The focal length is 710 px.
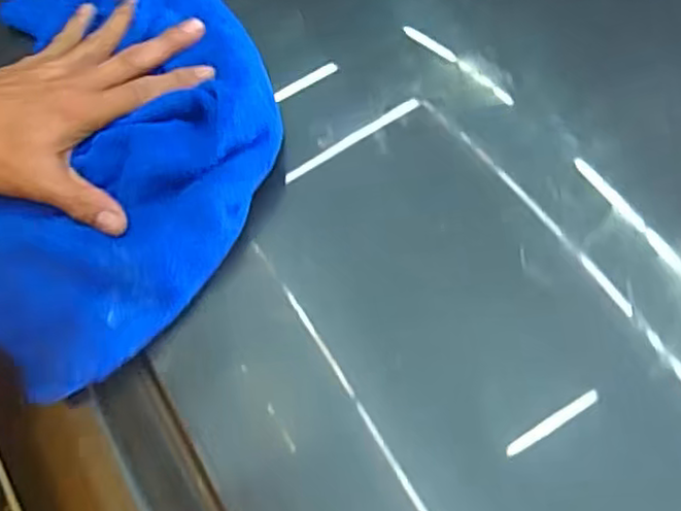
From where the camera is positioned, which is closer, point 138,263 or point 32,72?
point 138,263

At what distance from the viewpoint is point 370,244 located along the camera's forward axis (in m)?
1.33

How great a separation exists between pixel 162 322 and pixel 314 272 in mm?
994

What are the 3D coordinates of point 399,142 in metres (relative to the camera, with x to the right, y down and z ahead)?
(0.099, -0.197, 1.245)

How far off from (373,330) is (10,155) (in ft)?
3.25

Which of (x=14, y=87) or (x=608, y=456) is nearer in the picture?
(x=14, y=87)

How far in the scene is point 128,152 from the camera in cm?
41.6

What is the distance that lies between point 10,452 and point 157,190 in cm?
20.9

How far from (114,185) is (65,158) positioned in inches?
1.41

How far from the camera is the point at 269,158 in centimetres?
41.5

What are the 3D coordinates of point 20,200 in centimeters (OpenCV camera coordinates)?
(-19.7, -3.4, 41.8)

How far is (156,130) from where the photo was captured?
0.42 m

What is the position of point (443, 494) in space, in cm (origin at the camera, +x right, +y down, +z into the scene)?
(17.4, 41.0, 125.7)

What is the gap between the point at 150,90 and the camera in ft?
1.44

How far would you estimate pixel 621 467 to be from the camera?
1.23 metres

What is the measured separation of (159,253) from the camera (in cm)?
38.8

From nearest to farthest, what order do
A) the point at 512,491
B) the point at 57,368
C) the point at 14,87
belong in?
1. the point at 57,368
2. the point at 14,87
3. the point at 512,491

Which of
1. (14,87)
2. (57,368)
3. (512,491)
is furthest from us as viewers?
(512,491)

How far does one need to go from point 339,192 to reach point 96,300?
93.2 cm

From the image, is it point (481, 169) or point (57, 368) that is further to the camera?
point (481, 169)

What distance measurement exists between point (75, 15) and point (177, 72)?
0.360ft

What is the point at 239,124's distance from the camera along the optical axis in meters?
0.42

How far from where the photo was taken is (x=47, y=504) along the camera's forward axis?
1.478ft
